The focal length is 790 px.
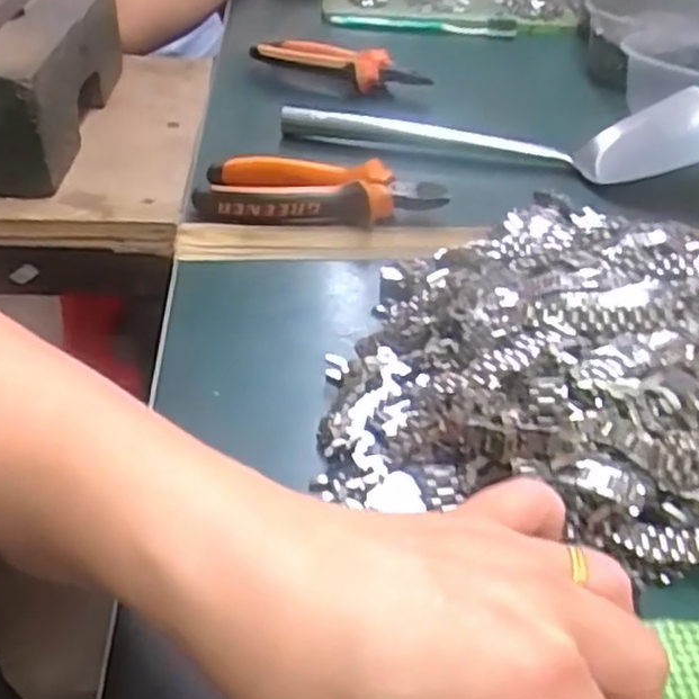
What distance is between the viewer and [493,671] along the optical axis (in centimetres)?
17.0

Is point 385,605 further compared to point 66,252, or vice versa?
point 66,252

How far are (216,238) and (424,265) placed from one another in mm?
127

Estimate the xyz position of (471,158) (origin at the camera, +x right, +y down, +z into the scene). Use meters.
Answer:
(0.089, -0.139, 0.576)

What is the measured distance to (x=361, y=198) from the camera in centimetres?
47.7

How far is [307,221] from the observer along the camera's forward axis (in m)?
0.476

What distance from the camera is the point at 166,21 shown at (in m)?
0.928

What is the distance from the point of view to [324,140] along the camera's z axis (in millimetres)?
584

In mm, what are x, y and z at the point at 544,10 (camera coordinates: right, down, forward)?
(210, -365, 853)

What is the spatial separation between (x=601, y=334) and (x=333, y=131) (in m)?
0.301

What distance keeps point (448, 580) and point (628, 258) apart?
0.257m

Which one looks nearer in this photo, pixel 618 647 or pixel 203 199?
pixel 618 647

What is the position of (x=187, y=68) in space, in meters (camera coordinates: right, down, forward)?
(-0.150, -0.260, 0.739)

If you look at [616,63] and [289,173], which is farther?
[616,63]

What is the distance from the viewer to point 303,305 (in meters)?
0.423

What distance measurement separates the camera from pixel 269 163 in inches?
19.83

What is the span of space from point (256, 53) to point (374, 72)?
0.112m

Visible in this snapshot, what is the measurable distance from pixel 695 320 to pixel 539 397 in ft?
0.361

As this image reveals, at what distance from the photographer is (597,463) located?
11.41 inches

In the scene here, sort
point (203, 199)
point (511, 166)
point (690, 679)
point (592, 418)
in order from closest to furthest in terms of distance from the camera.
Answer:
point (690, 679) < point (592, 418) < point (203, 199) < point (511, 166)

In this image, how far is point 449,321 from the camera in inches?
14.73

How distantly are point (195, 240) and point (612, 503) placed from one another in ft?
0.938

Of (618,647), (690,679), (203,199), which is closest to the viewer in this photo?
(618,647)
